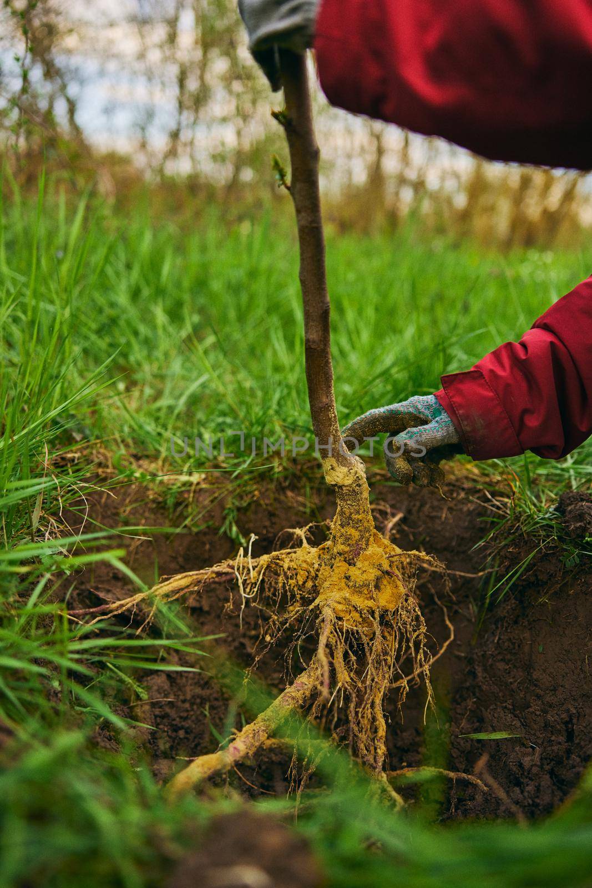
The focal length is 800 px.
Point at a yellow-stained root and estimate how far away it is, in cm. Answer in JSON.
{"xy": [344, 630], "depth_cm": 75.1}
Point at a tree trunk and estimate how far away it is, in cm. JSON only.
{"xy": [319, 318], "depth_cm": 70.4}
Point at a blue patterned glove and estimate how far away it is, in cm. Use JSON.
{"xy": [411, 438], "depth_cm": 76.7}
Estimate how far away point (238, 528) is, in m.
0.916
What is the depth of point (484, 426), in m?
0.751
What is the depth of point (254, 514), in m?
0.926
